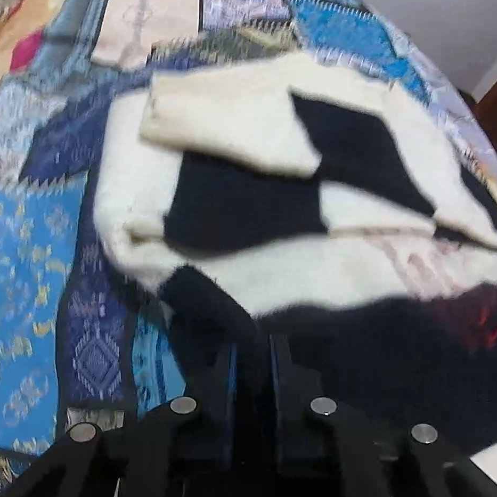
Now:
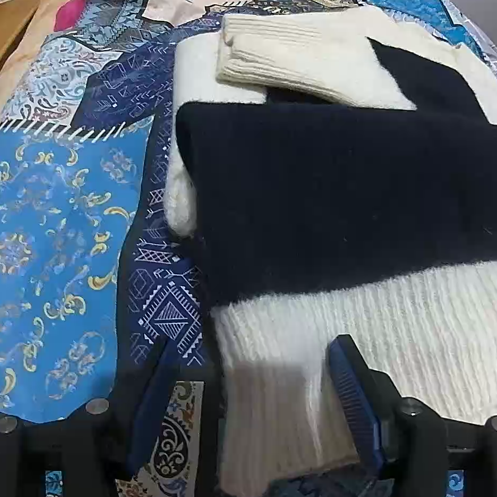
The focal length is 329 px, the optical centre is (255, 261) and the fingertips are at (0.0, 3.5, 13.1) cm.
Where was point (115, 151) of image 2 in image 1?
[55, 207]
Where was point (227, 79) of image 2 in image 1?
[148, 142]
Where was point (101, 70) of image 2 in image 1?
[47, 119]
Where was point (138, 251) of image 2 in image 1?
[73, 302]
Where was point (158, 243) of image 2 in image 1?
[88, 296]
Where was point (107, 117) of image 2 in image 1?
[50, 170]
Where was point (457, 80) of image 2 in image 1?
[378, 128]
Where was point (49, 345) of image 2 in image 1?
[4, 380]
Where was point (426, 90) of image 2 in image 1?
[341, 142]
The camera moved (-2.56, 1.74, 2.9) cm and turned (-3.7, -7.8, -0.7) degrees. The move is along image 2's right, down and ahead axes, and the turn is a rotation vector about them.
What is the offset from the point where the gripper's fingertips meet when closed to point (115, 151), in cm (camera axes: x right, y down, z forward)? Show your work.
In image 1: (55, 207)
Lens distortion: too large to triangulate
Estimated depth ≈ 20.7 cm
Right of the camera ≈ -9.9 cm
Down from the camera ≈ -7.7 cm
Offset = (right, down, depth) − fingertips = (-9.9, -7.7, 20.7) − (0.0, 3.5, 13.1) = (-9.9, -11.2, 7.6) cm
Is that point where the fingertips would close? no
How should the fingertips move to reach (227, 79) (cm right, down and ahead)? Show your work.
In image 1: (148, 142)
Lens distortion: too large to triangulate
Estimated depth ≈ 17.7 cm
Right of the camera ≈ -1.7 cm
Down from the camera ≈ -11.0 cm
Offset = (right, down, depth) − fingertips = (-1.7, -11.0, 17.7) − (0.0, 3.5, 13.1) = (-1.7, -14.5, 4.6) cm
Is that point where the fingertips would close? no
